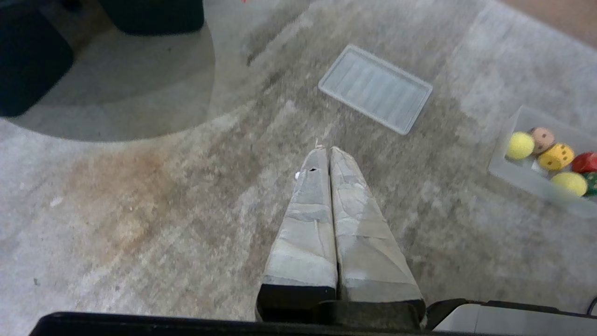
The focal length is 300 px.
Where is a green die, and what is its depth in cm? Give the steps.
Pixel: (591, 175)
Endpoints: (590, 172), (590, 195)
Apparent size = 195 - 172 = 23 px
Actual size ≈ 5.2 cm
Depth = focal length · actual size / apparent size = 300 · 5.2 / 23 = 67.8 cm
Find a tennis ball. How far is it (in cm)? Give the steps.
Pixel: (521, 146)
Endpoints: (517, 159), (525, 133)
Apparent size = √((525 - 517)² + (159 - 133)²) = 27 px
Actual size ≈ 6.6 cm
Depth = focal length · actual size / apparent size = 300 · 6.6 / 27 = 73.3 cm
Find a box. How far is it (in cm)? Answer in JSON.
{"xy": [521, 173], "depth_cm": 70.6}
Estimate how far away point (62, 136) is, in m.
0.73
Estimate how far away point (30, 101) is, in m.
0.75
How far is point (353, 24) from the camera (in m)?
0.90
